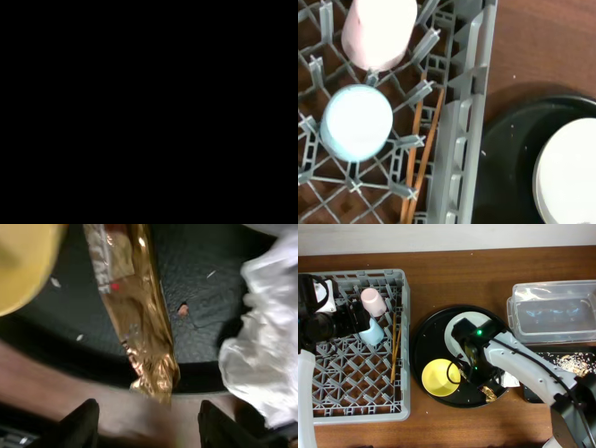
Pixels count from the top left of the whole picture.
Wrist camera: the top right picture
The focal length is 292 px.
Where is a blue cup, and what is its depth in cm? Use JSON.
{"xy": [357, 123], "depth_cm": 24.7}
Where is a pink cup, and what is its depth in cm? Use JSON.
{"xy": [380, 18], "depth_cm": 25.8}
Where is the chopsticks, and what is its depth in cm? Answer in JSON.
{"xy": [422, 172], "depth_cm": 34.9}
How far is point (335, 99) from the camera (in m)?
0.244
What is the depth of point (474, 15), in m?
0.326
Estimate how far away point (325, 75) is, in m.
0.345
